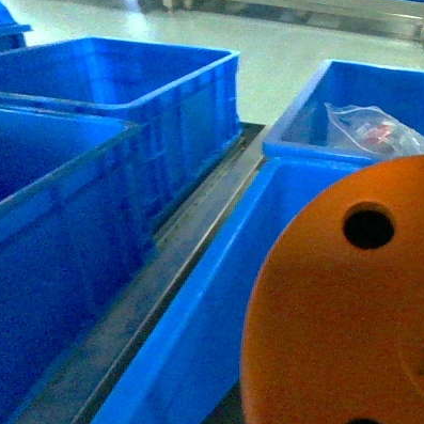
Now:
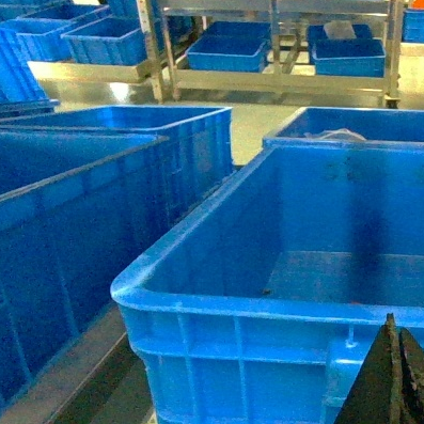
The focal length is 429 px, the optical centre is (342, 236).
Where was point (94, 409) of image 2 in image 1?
out of view
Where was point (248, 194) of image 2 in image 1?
[224, 282]
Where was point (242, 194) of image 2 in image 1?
[213, 294]
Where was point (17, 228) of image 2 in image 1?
out of view
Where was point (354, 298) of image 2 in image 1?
hidden
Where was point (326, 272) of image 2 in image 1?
hidden
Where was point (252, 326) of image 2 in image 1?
out of view
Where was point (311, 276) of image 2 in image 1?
hidden
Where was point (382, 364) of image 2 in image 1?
on the gripper
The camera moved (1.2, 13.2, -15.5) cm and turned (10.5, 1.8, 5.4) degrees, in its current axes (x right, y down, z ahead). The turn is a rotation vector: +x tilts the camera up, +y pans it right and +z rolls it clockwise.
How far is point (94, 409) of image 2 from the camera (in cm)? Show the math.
In image 1: out of view, so can't triangulate
Depth: about 36.4 cm
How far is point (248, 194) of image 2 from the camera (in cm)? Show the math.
In image 1: (224, 282)
Lens distortion: small
Without the rotation = (224, 282) rotated by (-10.5, -1.8, -5.4) degrees = (213, 377)
Disparity in y = 377 - 194 = 183 px
Pixels from centre = 377 - 236 = 141 px
Depth = (focal length * move down - pixels from centre * move ahead) / disparity = (429 * 13.2 - 141 * (-15.5)) / 183 = (5662.8 - (-2185.5)) / 183 = 7848.3 / 183 = 42.9 cm
